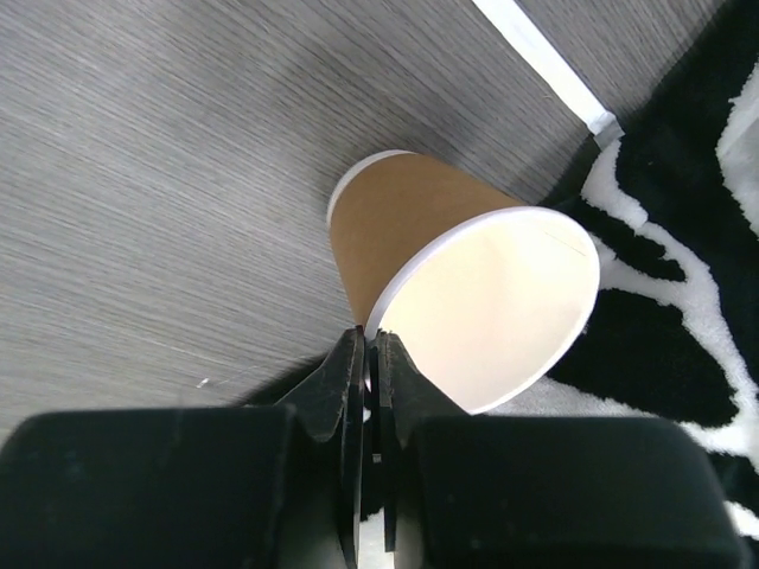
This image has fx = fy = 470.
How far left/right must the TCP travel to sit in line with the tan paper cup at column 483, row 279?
To line the gripper up with the tan paper cup at column 483, row 279, it needs to move 4.6 centimetres to the right.
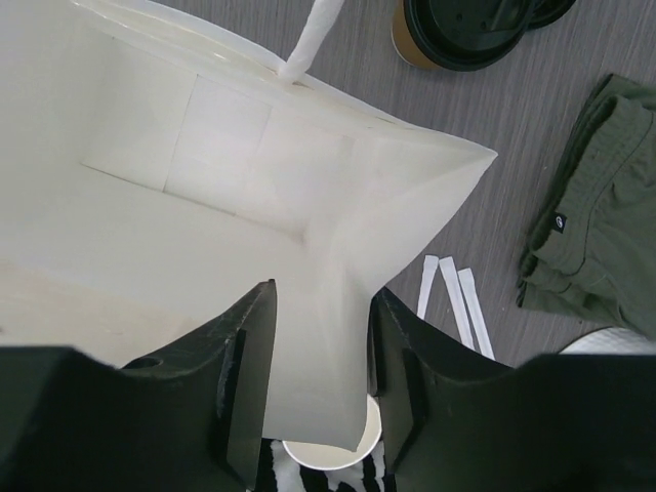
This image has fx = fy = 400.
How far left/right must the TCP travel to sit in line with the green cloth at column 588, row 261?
To line the gripper up with the green cloth at column 588, row 261, it needs to move 24.6 centimetres to the right.
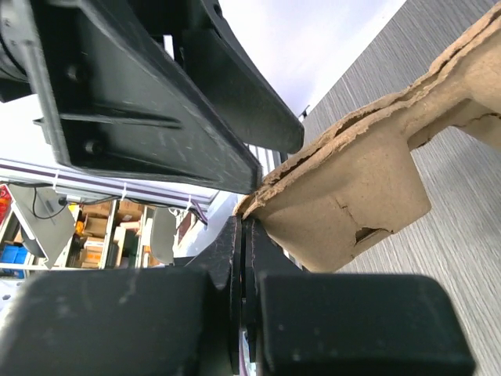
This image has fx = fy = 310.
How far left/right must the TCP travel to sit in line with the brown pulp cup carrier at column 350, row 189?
To line the gripper up with the brown pulp cup carrier at column 350, row 189, it needs to move 4.4 centimetres to the right.
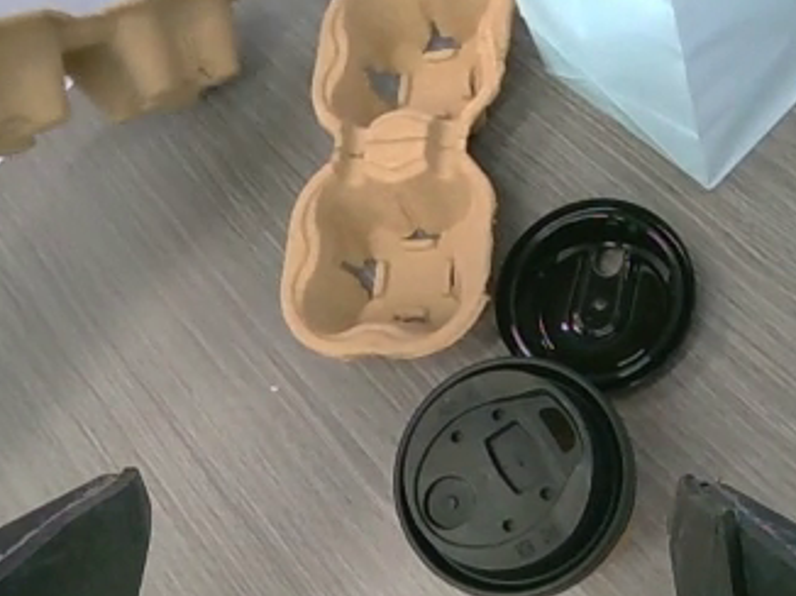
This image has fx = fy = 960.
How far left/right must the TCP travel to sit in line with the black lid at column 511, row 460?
To line the gripper up with the black lid at column 511, row 460, it needs to move 3.2 centimetres to the right.
